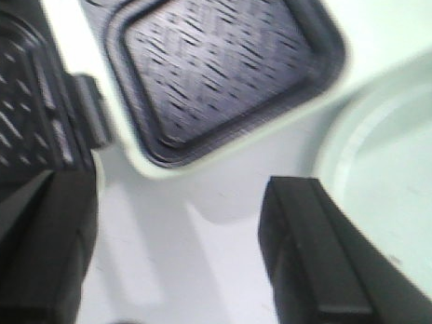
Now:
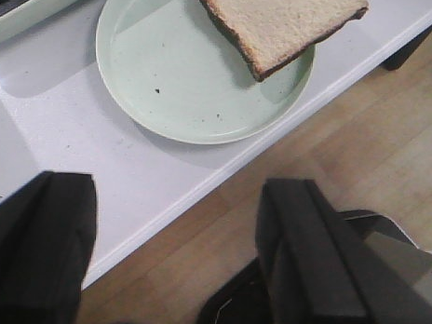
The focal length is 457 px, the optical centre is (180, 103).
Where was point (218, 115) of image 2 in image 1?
out of view
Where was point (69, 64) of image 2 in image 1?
hidden
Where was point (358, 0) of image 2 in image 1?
out of view
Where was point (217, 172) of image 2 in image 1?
out of view
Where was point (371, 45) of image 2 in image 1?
out of view
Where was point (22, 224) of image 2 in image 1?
on the gripper
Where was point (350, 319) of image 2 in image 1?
on the gripper
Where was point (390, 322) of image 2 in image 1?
on the gripper
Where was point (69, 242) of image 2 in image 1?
on the gripper
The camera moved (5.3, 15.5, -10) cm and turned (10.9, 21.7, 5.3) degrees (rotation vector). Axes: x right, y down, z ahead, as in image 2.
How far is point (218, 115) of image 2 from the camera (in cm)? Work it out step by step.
Match in image 1: out of view, so can't triangulate
Estimated depth ~ 38.3 cm
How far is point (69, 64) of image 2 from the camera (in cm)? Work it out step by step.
Match in image 1: hidden, so can't triangulate
Estimated depth ~ 40.3 cm
